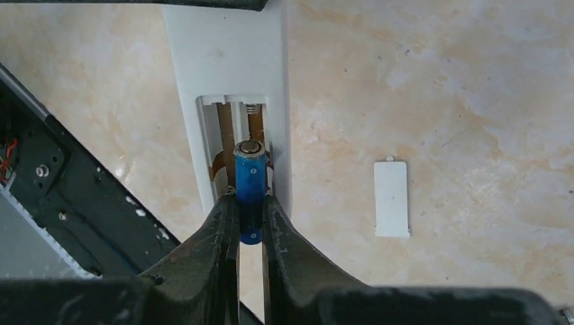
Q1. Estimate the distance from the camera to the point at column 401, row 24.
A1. 278 millimetres

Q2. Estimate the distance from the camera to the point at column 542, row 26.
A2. 255 millimetres

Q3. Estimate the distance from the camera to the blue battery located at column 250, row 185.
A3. 132 millimetres

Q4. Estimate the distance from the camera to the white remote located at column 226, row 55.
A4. 113 millimetres

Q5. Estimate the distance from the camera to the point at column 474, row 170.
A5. 288 millimetres

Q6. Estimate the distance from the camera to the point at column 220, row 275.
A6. 80 millimetres

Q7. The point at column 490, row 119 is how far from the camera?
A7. 277 millimetres

